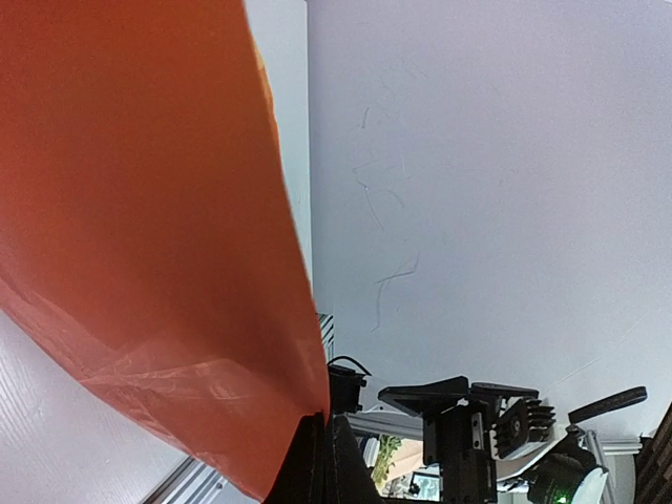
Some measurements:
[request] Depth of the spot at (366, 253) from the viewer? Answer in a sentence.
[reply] Along the camera's viewing axis, the spot at (366, 253) is 0.760m out.
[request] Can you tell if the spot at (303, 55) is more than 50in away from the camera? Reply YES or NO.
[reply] NO
